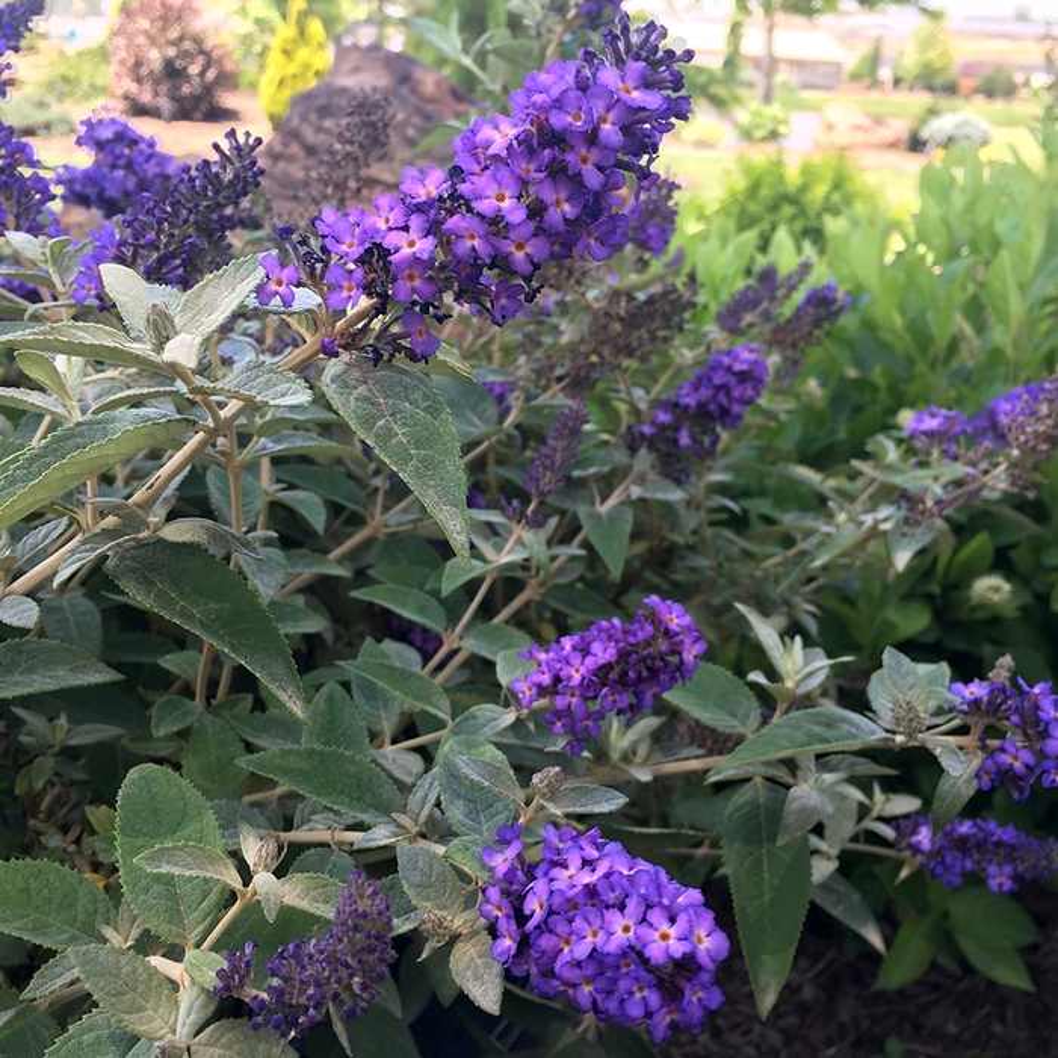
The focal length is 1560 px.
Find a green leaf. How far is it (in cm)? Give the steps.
Pixel: (767, 884)
Edge pixels: (757, 779), (767, 1014)
Apparent span = √((767 − 757)² + (1014 − 779)²) = 235 px
Physical span ≈ 8.0 cm
Depth = focal length × physical span / apparent span = 1560 × 8.0 / 235 = 53.1 cm
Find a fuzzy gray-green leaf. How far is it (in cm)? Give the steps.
Pixel: (407, 436)
Edge pixels: (348, 360), (469, 559)
Apparent span = √((469 − 348)² + (559 − 360)²) = 233 px
Physical span ≈ 6.2 cm
Depth = focal length × physical span / apparent span = 1560 × 6.2 / 233 = 41.5 cm
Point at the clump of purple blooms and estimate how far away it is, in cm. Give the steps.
Pixel: (513, 192)
Edge pixels: (337, 310), (688, 59)
Apparent span = √((688 − 337)² + (310 − 59)²) = 432 px
Physical span ≈ 11.6 cm
Depth = focal length × physical span / apparent span = 1560 × 11.6 / 432 = 41.9 cm
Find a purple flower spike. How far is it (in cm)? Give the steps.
Pixel: (605, 930)
Edge pixels: (484, 857), (723, 999)
Apparent span = √((723 − 484)² + (999 − 857)²) = 278 px
Physical span ≈ 7.3 cm
Depth = focal length × physical span / apparent span = 1560 × 7.3 / 278 = 41.0 cm
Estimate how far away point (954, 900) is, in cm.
75.5
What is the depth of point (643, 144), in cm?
42.4
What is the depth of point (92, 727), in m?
0.535
